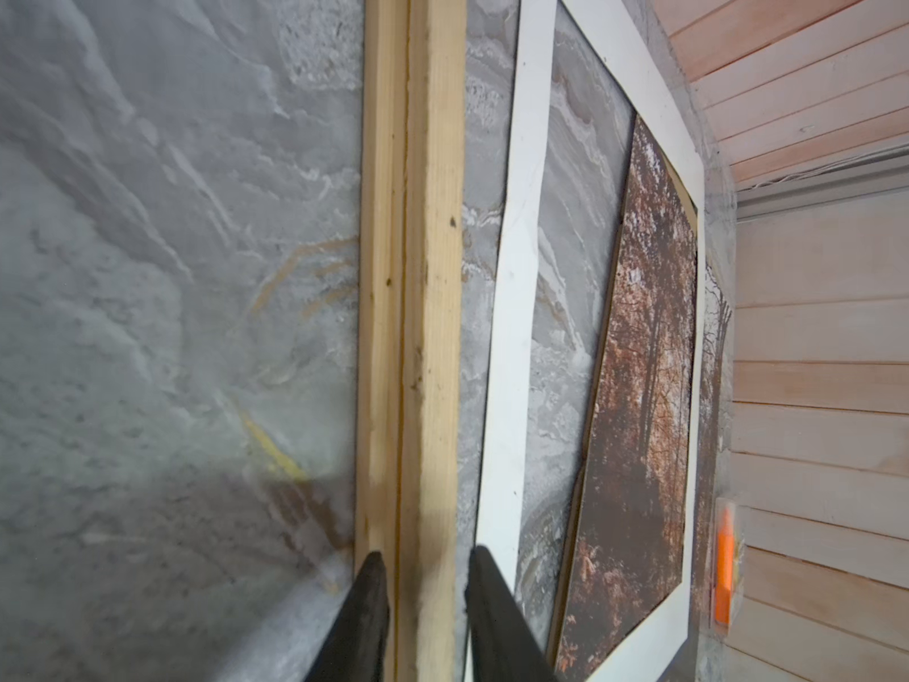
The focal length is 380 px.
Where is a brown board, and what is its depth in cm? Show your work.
Location: (626, 543)
Edge pixels: (609, 653), (682, 199)
Span in pixels = √((682 − 609)² + (653 − 199)²) = 460 px
Physical span ≈ 30.8 cm
Distance from the camera = focal length × physical span ÷ span in pixels = 380 × 30.8 ÷ 460 = 25.4 cm
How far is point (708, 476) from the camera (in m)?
0.382
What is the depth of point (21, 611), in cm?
6.3
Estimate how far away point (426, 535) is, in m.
0.098
